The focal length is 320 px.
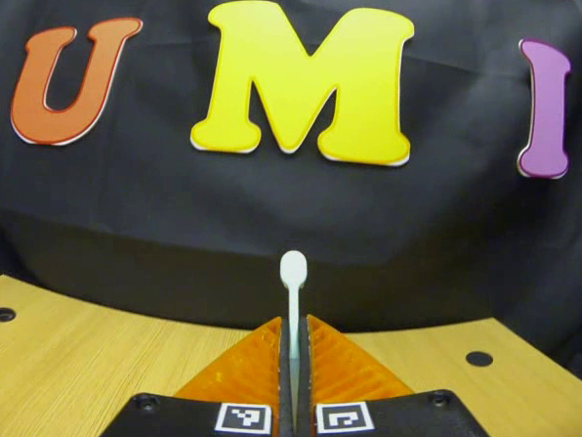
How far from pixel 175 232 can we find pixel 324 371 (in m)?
0.424

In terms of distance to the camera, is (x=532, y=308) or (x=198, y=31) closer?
(x=198, y=31)

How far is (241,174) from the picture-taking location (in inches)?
18.45

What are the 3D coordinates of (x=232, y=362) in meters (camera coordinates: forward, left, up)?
(0.102, 0.021, -0.060)

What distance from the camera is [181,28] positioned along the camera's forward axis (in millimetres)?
412

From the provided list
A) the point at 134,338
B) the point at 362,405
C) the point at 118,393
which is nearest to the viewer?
the point at 362,405

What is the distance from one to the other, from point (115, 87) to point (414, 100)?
1.661 feet

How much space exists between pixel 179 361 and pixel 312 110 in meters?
0.478

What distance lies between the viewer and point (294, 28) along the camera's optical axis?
1.381 ft

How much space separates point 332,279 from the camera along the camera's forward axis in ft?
1.654

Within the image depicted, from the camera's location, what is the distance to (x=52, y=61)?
39.4cm

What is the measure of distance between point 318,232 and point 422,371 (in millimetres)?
308

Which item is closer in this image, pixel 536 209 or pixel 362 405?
pixel 362 405

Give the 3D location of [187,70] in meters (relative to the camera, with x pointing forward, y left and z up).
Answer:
(0.430, 0.170, 0.264)

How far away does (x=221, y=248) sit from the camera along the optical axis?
0.486 metres

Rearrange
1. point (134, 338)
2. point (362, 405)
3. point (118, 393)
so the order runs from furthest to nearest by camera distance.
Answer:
point (134, 338) → point (118, 393) → point (362, 405)

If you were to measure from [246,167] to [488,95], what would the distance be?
0.441 meters

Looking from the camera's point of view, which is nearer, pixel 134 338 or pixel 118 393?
pixel 118 393

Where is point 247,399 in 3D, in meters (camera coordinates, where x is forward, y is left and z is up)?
(0.078, 0.013, -0.061)

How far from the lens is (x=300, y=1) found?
0.408 meters

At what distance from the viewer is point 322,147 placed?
459mm

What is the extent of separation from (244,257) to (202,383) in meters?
0.410

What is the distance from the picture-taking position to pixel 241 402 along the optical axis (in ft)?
0.248
